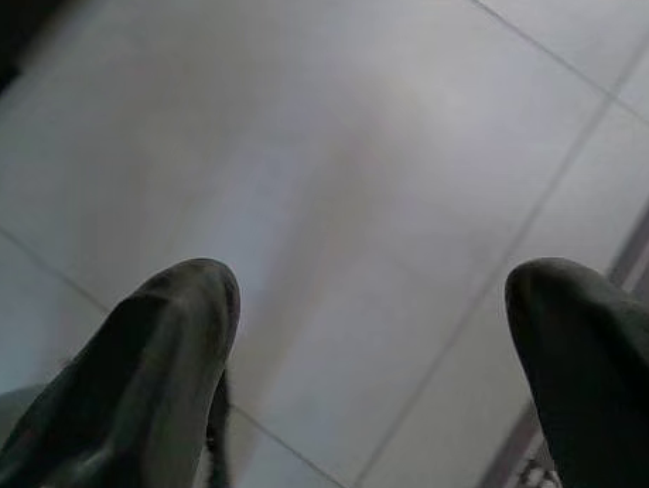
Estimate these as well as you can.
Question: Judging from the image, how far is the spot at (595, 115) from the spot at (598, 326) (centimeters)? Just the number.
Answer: 74

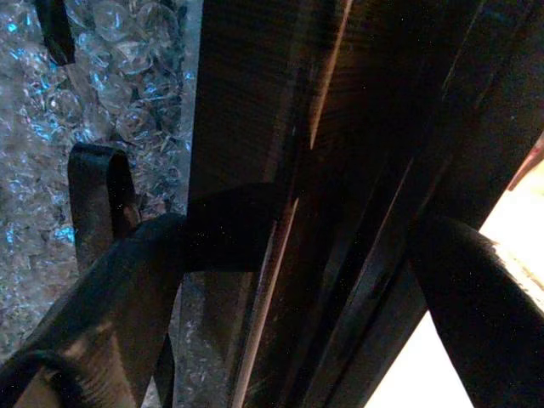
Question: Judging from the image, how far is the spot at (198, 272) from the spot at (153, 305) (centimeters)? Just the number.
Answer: 3

